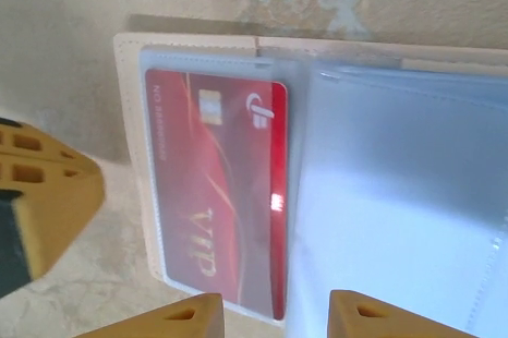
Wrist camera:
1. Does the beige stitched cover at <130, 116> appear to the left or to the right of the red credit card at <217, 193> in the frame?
Left
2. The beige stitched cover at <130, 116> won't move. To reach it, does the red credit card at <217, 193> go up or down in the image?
Up
